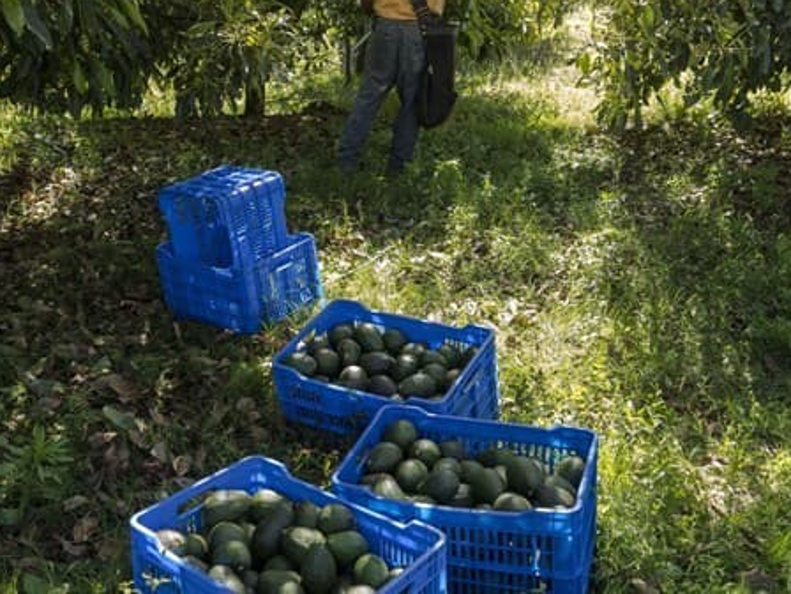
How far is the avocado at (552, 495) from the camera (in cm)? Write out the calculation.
Endpoints: (533, 496), (574, 496)
Real size ~ 10.5 cm
Size in pixels = 574 - 533 = 41 px
Focal length ~ 930 px
Depth = focal length * real size / size in pixels = 930 * 10.5 / 41 = 238.2 cm
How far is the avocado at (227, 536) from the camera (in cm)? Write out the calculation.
Endpoints: (208, 539), (248, 532)
Real size ~ 9.5 cm
Size in pixels = sqrt((248 - 208)**2 + (539 - 532)**2) = 41 px
Depth = focal length * real size / size in pixels = 930 * 9.5 / 41 = 215.5 cm
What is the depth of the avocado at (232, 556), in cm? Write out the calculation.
Endpoints: (211, 555), (251, 555)
Real size ~ 9.2 cm
Size in pixels = 251 - 211 = 40 px
Depth = focal length * real size / size in pixels = 930 * 9.2 / 40 = 213.9 cm
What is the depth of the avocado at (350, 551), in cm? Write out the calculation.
Endpoints: (332, 533), (350, 567)
Real size ~ 8.9 cm
Size in pixels = sqrt((350 - 332)**2 + (567 - 533)**2) = 38 px
Depth = focal length * real size / size in pixels = 930 * 8.9 / 38 = 217.8 cm
